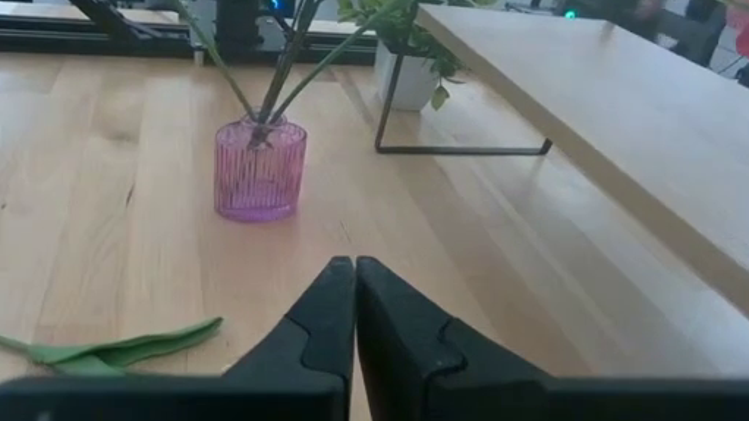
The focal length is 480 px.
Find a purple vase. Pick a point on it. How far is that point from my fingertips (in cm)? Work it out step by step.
Where the fingertips would meet: at (357, 280), depth ≈ 10.9 cm
Purple vase: at (260, 150), depth ≈ 32.4 cm
Ahead = object depth − fingertip depth = 32.4 − 10.9 = 21.5 cm
Right of the fingertips ≈ -4.5 cm
Down from the fingertips ≈ -5.2 cm
Straight-line distance = √(ahead² + right² + down²) = √(21.5² + (-4.5)² + (-5.2)²) = 22.6 cm
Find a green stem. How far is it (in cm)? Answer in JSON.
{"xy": [12, 343], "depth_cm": 25.5}
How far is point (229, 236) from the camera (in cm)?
35.2
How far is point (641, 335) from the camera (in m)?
0.329
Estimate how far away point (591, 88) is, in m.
0.284
